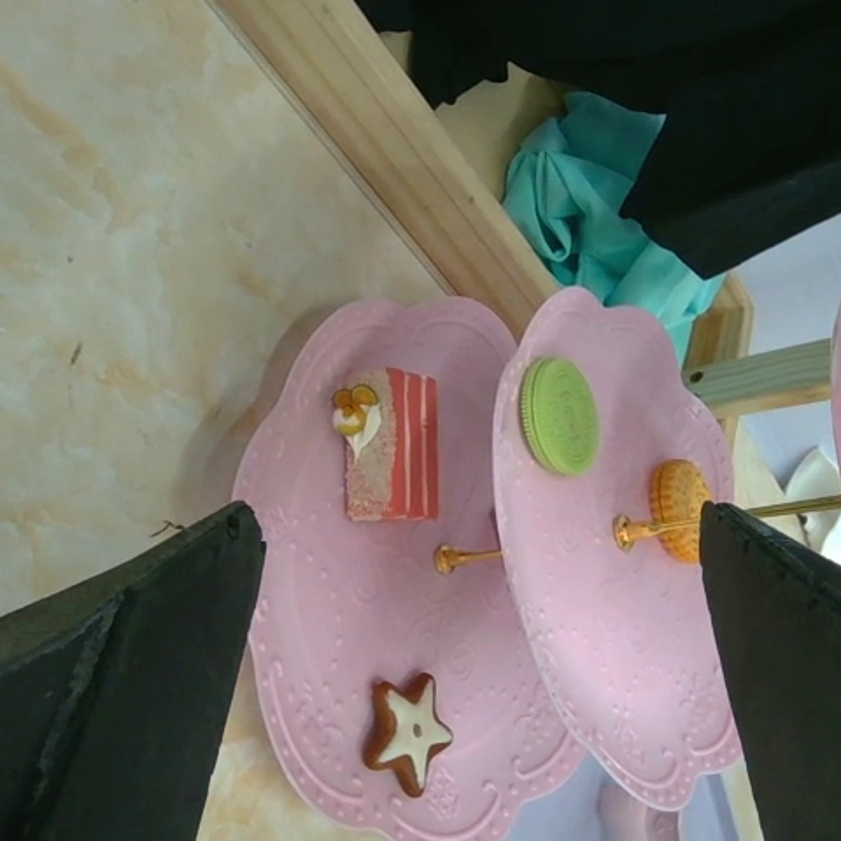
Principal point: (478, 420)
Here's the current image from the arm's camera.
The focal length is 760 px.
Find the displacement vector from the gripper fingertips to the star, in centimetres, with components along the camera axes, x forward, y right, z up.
17.3, -2.8, -11.6
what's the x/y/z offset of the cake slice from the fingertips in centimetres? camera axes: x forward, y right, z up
17.4, -3.9, 2.5
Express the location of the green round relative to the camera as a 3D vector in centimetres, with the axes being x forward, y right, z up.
28.2, 3.1, 0.0
